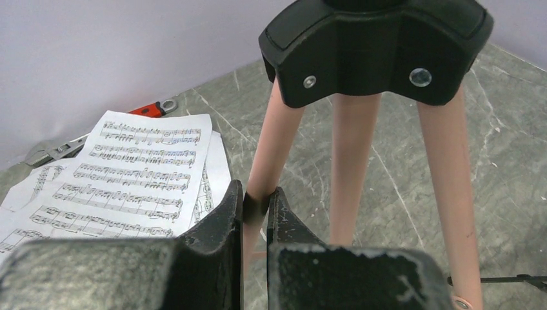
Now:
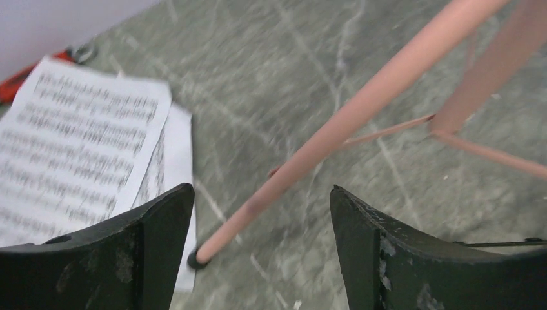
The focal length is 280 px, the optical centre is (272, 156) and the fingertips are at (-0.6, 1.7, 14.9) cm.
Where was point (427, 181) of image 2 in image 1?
[437, 226]
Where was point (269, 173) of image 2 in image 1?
[307, 208]
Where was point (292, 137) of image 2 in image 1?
[325, 182]
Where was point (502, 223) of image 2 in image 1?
[503, 268]
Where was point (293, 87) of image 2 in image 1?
[328, 144]
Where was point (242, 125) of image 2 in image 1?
[287, 169]
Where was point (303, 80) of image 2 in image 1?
[336, 139]
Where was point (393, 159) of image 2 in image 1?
[408, 206]
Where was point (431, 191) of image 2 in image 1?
[440, 235]
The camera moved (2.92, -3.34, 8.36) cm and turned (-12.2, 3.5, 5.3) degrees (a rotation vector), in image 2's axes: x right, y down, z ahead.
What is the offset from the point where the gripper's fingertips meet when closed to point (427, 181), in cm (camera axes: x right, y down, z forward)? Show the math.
Same point in image 1: (437, 226)
Lens distortion: small
Without the rotation = (437, 226) rotated by (12.2, -3.5, -5.3) degrees = (414, 150)
Parallax in y = 150 - 181 = -31 px
Pixels from centre = 150 - 156 = -6 px
Depth = (focal length * move down - pixels from centre * move ahead) / parallax = (280 * (-3.34) - (-6) * 8.36) / (-31) = (-935.2 - (-50.16)) / (-31) = -885.04 / (-31) = 28.5 cm
Right of the camera = (x - centre x) * depth / focal length = (427 - 272) * 28.5 / 280 = 15.8 cm
Down from the camera = (y - centre y) * depth / focal length = (181 - 156) * 28.5 / 280 = 2.5 cm
From the fingertips = (right, down, depth) - fingertips = (15.8, 2.5, 28.5) - (-0.6, 1.7, 14.9) = (16.4, 0.8, 13.6) cm
If I closed now, would that point be between the fingertips? no
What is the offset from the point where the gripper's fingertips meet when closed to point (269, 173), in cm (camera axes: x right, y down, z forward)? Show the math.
Same point in image 1: (307, 208)
Lens distortion: small
Without the rotation = (307, 208) rotated by (12.2, -3.5, -5.3) degrees = (291, 145)
Parallax in y = 145 - 173 = -28 px
Pixels from centre = 145 - 156 = -11 px
Depth = (focal length * move down - pixels from centre * move ahead) / parallax = (280 * (-3.34) - (-11) * 8.36) / (-28) = (-935.2 - (-91.96)) / (-28) = -843.24 / (-28) = 30.1 cm
Right of the camera = (x - centre x) * depth / focal length = (269 - 272) * 30.1 / 280 = -0.3 cm
Down from the camera = (y - centre y) * depth / focal length = (173 - 156) * 30.1 / 280 = 1.8 cm
From the fingertips = (right, down, depth) - fingertips = (-0.3, 1.8, 30.1) - (-0.6, 1.7, 14.9) = (0.3, 0.1, 15.2) cm
If I closed now, would that point be between the fingertips? no
